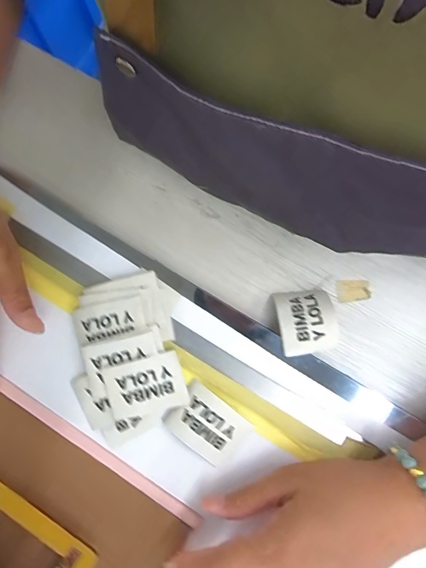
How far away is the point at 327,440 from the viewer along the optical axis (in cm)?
27.6

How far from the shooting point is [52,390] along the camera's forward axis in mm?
281

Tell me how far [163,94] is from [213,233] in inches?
4.98

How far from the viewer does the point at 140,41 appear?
20.3 cm

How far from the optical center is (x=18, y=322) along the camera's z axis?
25.8 centimetres

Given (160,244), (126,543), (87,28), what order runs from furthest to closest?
(87,28) → (160,244) → (126,543)

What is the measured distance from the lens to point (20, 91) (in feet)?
1.120

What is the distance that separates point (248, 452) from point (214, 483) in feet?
0.110

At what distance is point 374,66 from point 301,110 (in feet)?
0.111

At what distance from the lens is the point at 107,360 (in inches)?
10.67

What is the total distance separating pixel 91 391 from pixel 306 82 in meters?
0.237

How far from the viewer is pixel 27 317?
0.260 metres

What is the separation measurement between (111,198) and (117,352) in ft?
0.459

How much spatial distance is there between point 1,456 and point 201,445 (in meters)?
0.147

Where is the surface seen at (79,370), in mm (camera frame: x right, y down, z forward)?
(-103, 67, 283)

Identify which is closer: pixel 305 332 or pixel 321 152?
pixel 321 152

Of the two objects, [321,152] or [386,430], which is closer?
[321,152]

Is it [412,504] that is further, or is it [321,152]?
[412,504]

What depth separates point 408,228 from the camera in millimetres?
219

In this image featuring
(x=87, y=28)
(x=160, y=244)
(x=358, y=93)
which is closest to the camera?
(x=358, y=93)

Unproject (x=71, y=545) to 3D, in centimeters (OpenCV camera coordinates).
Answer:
(-9.8, 18.2, 24.5)

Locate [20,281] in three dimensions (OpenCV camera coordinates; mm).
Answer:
(-138, -2, 264)

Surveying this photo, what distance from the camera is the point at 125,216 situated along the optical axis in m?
0.328
